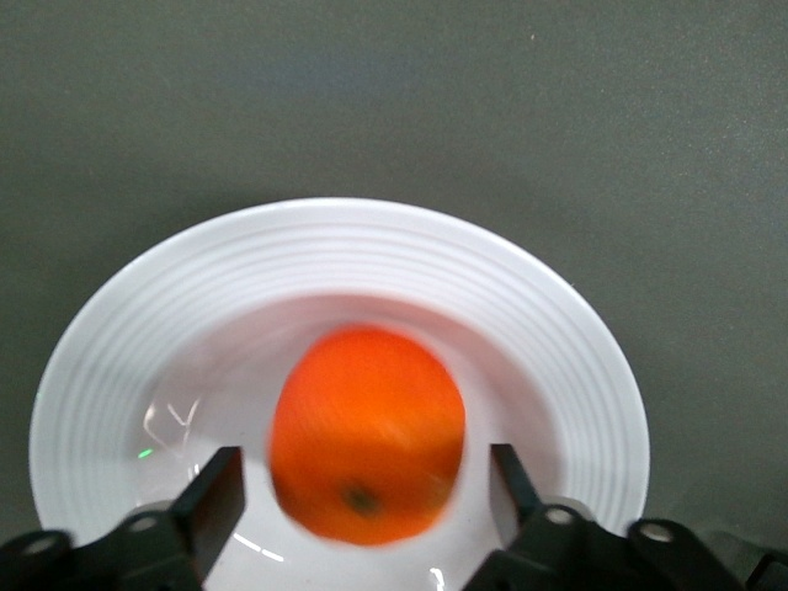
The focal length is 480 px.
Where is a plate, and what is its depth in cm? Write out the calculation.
Position in the image: (165, 372)
Edges: (37, 394), (638, 394)
Size in the image = 638 - 37 = 601 px
Physical size ~ 20.2 cm
Depth = focal length * physical size / size in the image = 480 * 20.2 / 601 = 16.1 cm
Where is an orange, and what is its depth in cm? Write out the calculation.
Position in the image: (367, 430)
Edges: (343, 541), (391, 332)
Size in the image = sqrt((391 - 343)**2 + (541 - 332)**2) = 214 px
Physical size ~ 6.5 cm
Depth = focal length * physical size / size in the image = 480 * 6.5 / 214 = 14.6 cm
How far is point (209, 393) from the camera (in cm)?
18.3
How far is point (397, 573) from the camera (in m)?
0.225
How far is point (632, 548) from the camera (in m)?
0.098
